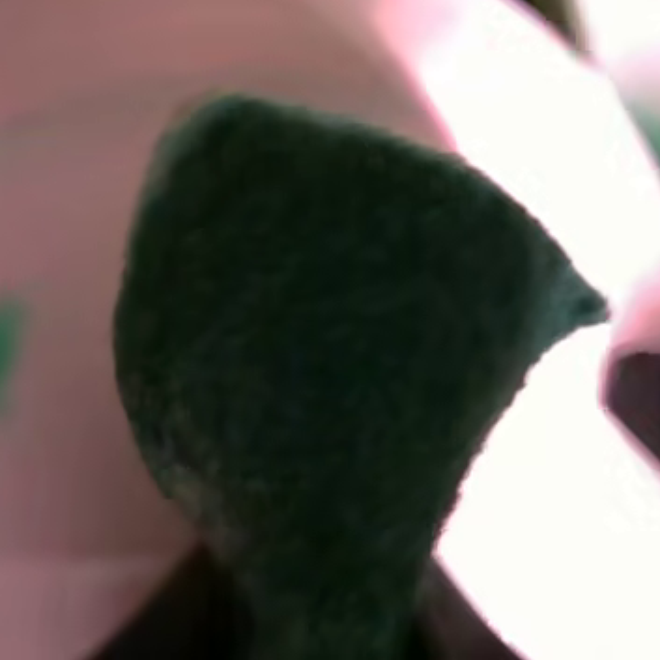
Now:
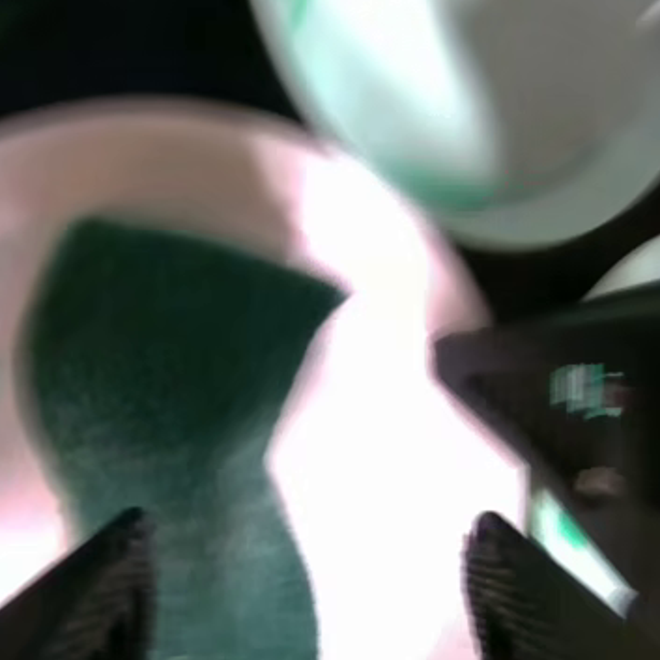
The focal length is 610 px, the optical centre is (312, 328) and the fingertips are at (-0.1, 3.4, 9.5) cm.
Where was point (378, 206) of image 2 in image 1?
[616, 159]
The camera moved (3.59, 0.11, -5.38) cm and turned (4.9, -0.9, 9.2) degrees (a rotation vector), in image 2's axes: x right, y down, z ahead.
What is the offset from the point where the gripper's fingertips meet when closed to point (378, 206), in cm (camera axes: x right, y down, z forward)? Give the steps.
Same point in image 1: (616, 159)
Lens distortion: small
Corrected for the turn = (616, 159) rotated by (-4.9, 0.9, -9.2) degrees = (594, 167)
Disparity in x = 594 - 378 = 216 px
Pixels from centre = 594 - 312 = 282 px
Depth = (focal length * move right - pixels from centre * move ahead) / disparity = (610 * 3.59 - 282 * (-5.38)) / 216 = (2189.9 - (-1517.16)) / 216 = 3707.06 / 216 = 17.2 cm
Right of the camera = (x - centre x) * depth / focal length = (378 - 312) * 17.2 / 610 = 1.9 cm
Down from the camera = (y - centre y) * depth / focal length = (206 - 328) * 17.2 / 610 = -3.4 cm
Offset = (right, down, depth) - fingertips = (1.9, -3.4, 17.2) - (-0.1, 3.4, 9.5) = (2.0, -6.8, 7.7) cm
Would the fingertips close on that exact spot? no
